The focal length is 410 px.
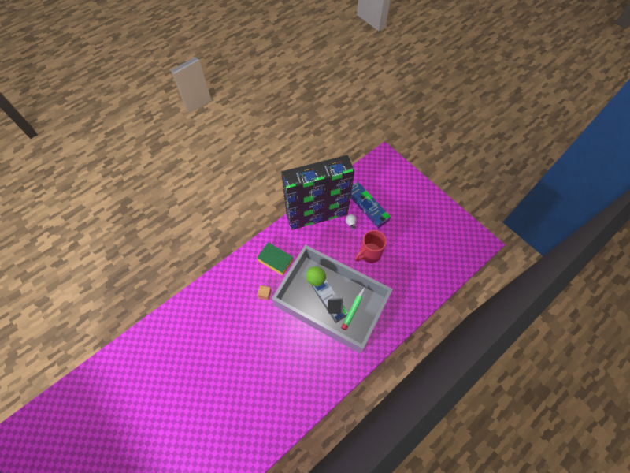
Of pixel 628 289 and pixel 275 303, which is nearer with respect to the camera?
pixel 275 303

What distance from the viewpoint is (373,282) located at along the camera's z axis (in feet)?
4.034

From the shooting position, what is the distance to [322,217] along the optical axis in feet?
4.503

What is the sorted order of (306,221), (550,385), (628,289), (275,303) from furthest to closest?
(628,289), (550,385), (306,221), (275,303)

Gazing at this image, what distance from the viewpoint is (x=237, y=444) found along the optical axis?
1.107m

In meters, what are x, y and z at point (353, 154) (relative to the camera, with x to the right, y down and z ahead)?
(0.218, -0.460, 2.291)

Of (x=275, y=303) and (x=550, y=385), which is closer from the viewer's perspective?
(x=275, y=303)

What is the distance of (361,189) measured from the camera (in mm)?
1420

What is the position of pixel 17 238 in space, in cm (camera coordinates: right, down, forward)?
(-149.2, 1.0, 205.6)

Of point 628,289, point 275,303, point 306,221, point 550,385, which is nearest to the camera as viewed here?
point 275,303

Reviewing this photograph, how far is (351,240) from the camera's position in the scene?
1.374 m

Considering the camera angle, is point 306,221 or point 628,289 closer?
point 306,221

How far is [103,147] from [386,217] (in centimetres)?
175.8

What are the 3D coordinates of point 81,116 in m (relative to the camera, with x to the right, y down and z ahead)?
(-1.369, -0.704, 2.403)

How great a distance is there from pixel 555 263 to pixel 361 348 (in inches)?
21.09

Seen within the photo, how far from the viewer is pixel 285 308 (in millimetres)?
1223

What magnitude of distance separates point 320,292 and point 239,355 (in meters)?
0.303

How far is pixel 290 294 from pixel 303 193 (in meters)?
0.322

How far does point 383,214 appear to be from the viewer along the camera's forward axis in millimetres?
1378

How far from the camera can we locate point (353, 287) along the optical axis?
1.298m

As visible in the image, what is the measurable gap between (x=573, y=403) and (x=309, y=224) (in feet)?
4.523

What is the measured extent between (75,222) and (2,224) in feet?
1.216

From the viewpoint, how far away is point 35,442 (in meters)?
1.107
